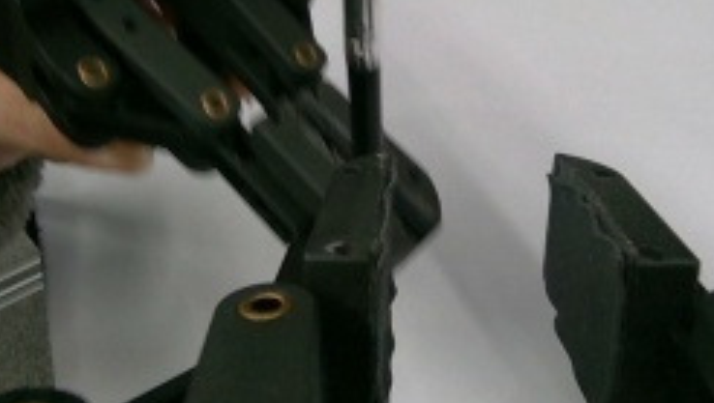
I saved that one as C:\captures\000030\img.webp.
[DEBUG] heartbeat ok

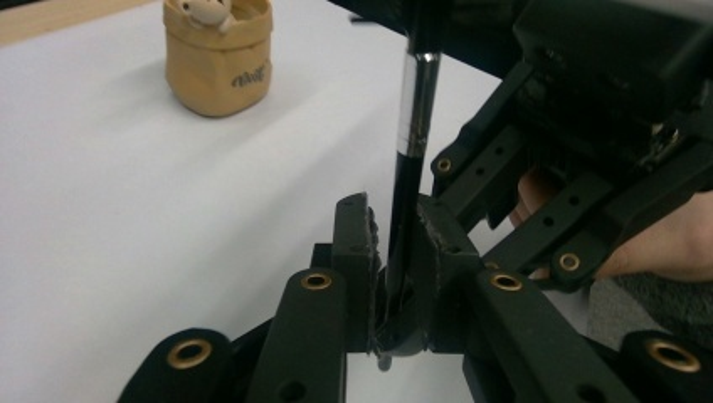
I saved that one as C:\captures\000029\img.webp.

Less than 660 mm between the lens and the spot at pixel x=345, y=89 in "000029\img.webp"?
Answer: Yes
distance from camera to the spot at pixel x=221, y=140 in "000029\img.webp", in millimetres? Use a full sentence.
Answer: Seen from the camera, the spot at pixel x=221, y=140 in "000029\img.webp" lies at a depth of 290 mm.
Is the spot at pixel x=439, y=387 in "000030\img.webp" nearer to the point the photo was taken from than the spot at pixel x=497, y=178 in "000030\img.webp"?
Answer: Yes
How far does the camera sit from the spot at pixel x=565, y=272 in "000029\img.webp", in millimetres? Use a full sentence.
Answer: From where the picture was taken, the spot at pixel x=565, y=272 in "000029\img.webp" is about 124 mm away.
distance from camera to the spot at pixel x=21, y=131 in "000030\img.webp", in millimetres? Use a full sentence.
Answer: From where the picture was taken, the spot at pixel x=21, y=131 in "000030\img.webp" is about 153 mm away.
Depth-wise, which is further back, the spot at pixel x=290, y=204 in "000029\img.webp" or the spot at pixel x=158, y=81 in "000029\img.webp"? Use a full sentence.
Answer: Of the spot at pixel x=290, y=204 in "000029\img.webp" and the spot at pixel x=158, y=81 in "000029\img.webp", the one sitting further away is the spot at pixel x=158, y=81 in "000029\img.webp".
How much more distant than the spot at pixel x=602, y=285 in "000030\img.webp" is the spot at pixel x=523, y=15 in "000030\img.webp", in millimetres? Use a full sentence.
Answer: Depth-wise, the spot at pixel x=523, y=15 in "000030\img.webp" exceeds the spot at pixel x=602, y=285 in "000030\img.webp" by 269 mm.
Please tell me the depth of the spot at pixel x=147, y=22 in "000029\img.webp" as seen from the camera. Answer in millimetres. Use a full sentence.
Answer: The distance from the camera to the spot at pixel x=147, y=22 in "000029\img.webp" is 377 mm.
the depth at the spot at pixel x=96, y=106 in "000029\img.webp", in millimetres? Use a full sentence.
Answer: In camera coordinates, the spot at pixel x=96, y=106 in "000029\img.webp" has a depth of 285 mm.
